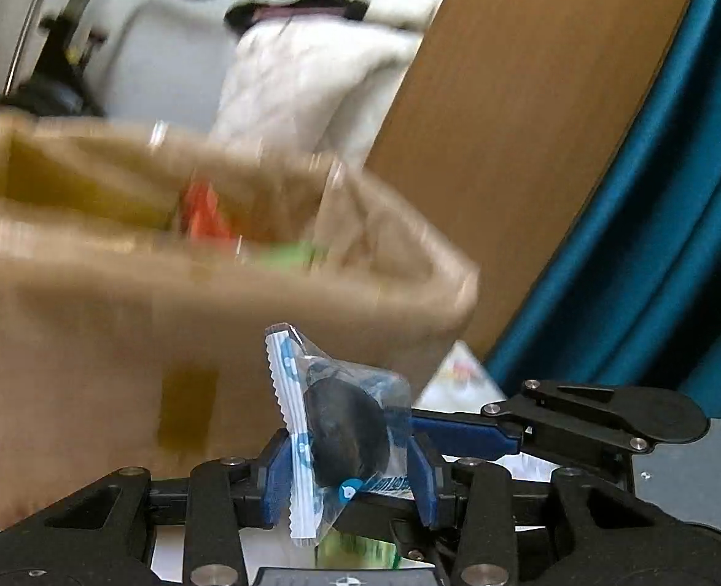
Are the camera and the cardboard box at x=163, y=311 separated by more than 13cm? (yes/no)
Yes
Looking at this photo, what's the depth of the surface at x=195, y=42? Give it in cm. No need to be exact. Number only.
113
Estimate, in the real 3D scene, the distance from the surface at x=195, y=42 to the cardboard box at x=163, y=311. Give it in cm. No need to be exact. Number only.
127
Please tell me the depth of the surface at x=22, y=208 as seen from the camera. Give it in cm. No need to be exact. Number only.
26
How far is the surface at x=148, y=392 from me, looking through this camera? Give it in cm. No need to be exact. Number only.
18
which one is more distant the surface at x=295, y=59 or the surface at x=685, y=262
surface at x=295, y=59
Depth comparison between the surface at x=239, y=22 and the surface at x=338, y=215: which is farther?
surface at x=239, y=22
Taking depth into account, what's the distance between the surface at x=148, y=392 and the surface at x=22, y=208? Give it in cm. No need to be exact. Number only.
19
